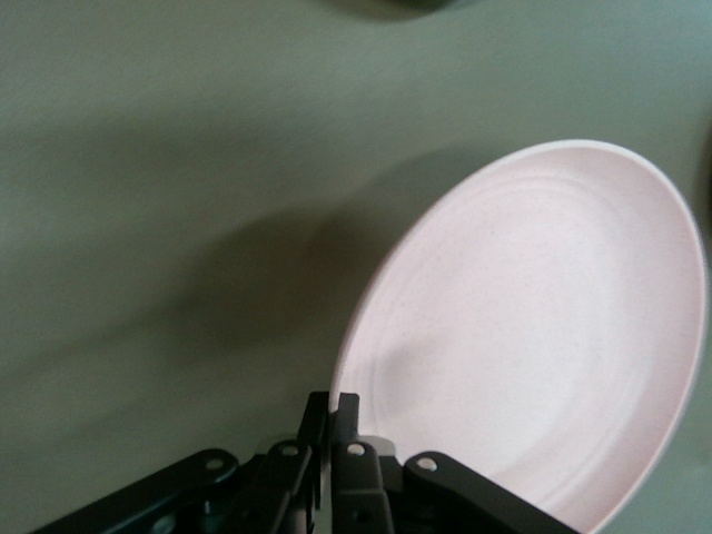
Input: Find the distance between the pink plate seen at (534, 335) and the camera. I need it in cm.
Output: The depth is 21.8 cm.
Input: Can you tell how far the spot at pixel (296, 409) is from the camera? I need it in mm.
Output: About 237 mm from the camera.
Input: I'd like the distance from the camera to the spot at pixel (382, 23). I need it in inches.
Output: Close to 8.7 in.
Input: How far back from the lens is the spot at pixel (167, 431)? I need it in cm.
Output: Maybe 20.4 cm.
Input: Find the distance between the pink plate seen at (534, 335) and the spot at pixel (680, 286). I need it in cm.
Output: roughly 7.4 cm
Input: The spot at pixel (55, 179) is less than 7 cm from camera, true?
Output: nope
